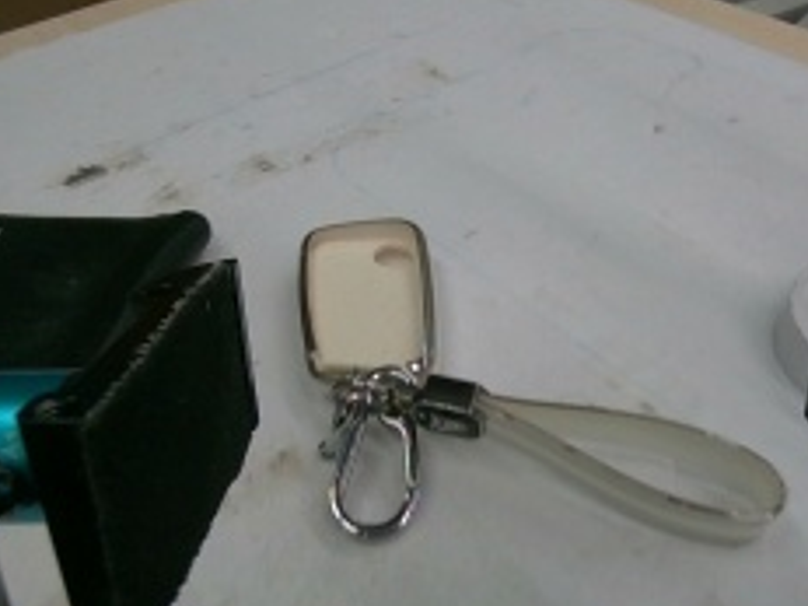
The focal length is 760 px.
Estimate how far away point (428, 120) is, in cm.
32.4
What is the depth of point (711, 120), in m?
0.315
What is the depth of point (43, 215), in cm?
28.7
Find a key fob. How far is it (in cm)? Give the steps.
Location: (369, 295)
Opposite edges: (304, 305), (429, 291)
Apparent size = √((429 − 304)² + (305 − 291)²) = 126 px
Real size ≈ 3.7 cm
Depth = focal length × real size ÷ apparent size = 760 × 3.7 ÷ 126 = 22.3 cm
